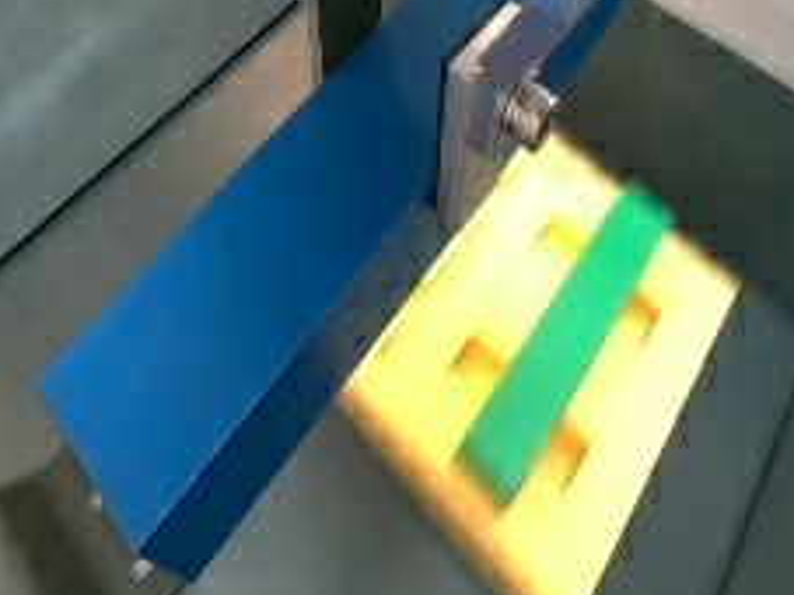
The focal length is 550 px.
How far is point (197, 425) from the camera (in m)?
0.111
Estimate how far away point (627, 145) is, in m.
0.471
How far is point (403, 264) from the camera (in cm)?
14.6
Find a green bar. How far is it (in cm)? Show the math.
Position in the image: (508, 435)
Endpoints: (482, 478), (647, 197)
Span in pixels = sqrt((647 - 482)^2 + (478 - 197)^2) = 326 px
Actual span ≈ 20.0 cm
Distance = focal length * actual span / span in pixels = 550 * 20.0 / 326 = 33.7 cm
